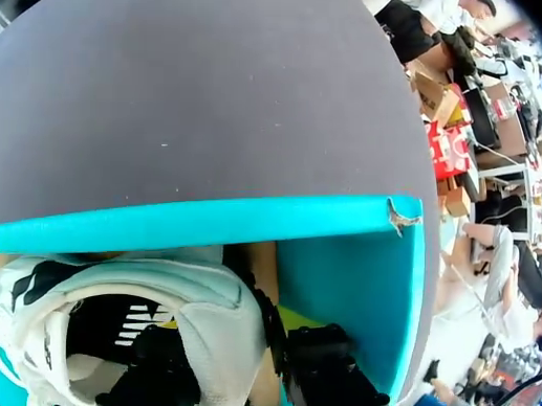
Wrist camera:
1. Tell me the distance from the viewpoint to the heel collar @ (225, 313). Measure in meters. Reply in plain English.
Approximately 0.073 m.
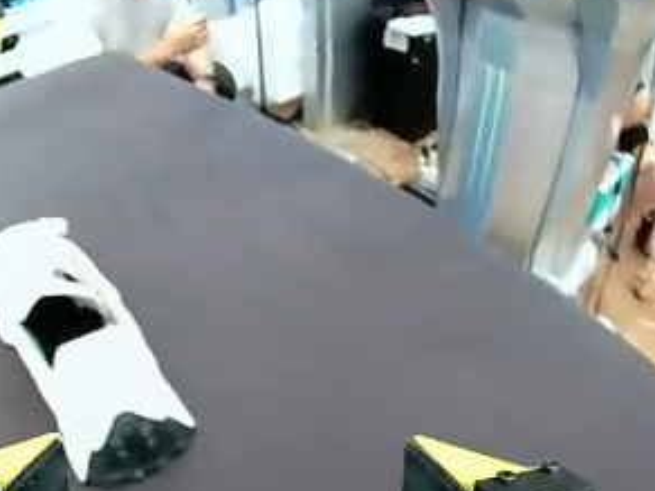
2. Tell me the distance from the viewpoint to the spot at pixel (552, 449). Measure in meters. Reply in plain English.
Approximately 0.316 m.
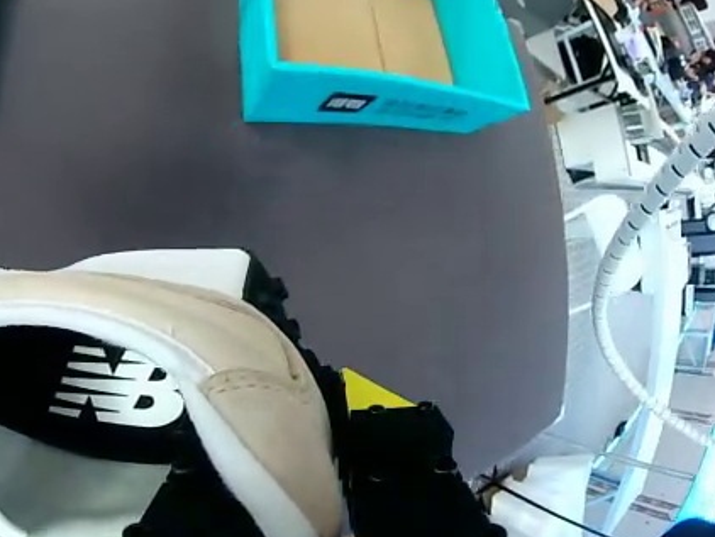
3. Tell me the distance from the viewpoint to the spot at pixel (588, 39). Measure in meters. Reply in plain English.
Approximately 2.050 m.
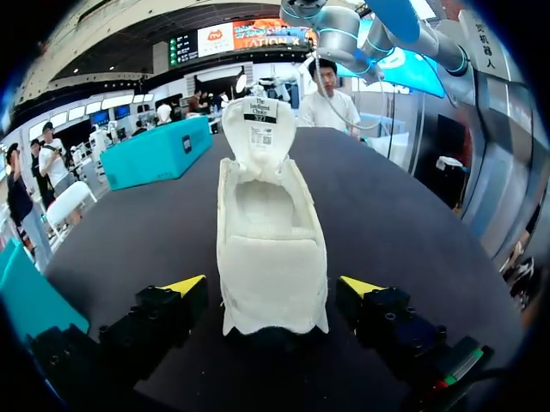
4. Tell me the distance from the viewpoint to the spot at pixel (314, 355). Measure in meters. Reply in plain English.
Approximately 0.114 m.
